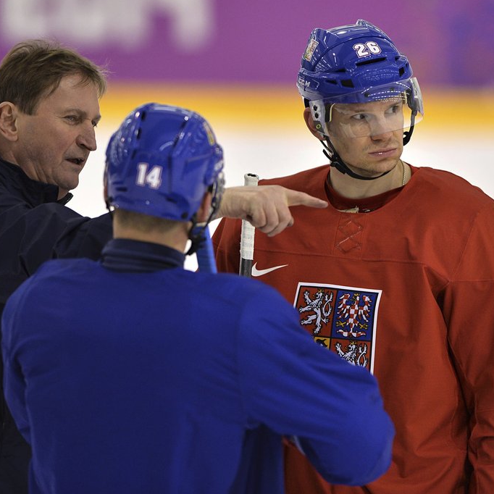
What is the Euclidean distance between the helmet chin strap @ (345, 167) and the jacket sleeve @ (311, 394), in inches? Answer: around 35.8 inches
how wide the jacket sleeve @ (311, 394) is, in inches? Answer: around 6.4 inches
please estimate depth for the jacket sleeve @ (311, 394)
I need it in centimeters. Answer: around 232.9 centimeters
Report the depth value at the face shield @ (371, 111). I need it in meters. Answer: around 3.091 meters
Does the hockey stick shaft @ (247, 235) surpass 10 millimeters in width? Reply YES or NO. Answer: YES
